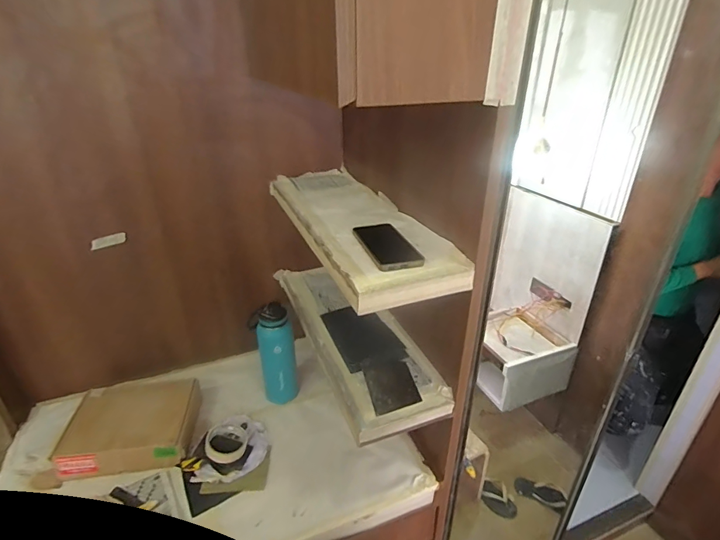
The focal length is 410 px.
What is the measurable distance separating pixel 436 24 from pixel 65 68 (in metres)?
0.780

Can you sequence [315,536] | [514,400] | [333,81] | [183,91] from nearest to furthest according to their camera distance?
[333,81], [315,536], [183,91], [514,400]

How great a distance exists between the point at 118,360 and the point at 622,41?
1910 millimetres

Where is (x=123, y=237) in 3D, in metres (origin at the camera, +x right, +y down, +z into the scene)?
(-0.585, -0.080, 1.009)

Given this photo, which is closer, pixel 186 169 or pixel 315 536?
pixel 315 536

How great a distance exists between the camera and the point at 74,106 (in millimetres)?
858

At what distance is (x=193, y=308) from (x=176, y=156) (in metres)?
0.442

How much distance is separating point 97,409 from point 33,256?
39.0 cm

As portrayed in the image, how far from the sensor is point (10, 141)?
83.0 centimetres

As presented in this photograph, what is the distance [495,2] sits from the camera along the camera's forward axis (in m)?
0.471

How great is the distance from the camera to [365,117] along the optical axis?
0.863 m

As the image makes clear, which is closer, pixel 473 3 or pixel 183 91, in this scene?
pixel 473 3

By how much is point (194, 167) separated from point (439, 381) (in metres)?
0.761

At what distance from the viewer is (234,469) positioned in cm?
91.3

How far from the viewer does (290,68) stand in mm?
614

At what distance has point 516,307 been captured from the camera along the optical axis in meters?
1.975

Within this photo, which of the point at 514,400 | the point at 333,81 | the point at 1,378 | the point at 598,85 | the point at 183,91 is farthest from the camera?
the point at 514,400

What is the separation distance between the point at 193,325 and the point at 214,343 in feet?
0.293

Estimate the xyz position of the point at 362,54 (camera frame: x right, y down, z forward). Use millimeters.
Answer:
(3, -236, 446)

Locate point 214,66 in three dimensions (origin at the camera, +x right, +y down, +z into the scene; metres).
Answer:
(-0.333, -0.464, 0.934)

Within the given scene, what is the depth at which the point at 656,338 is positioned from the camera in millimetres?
1507

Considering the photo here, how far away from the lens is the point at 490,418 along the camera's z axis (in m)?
2.039

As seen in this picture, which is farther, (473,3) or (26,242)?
(26,242)
